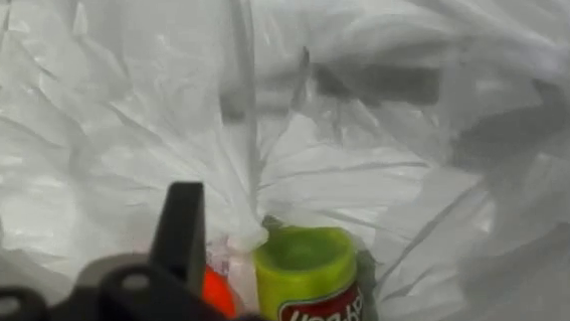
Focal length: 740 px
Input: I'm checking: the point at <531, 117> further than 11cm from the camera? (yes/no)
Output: Yes
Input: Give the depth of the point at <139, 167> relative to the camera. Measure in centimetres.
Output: 28.9cm.
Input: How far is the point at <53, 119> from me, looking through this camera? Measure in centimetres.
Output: 28.1cm from the camera.
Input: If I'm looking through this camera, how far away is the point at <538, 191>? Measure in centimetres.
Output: It's 26.3cm away.
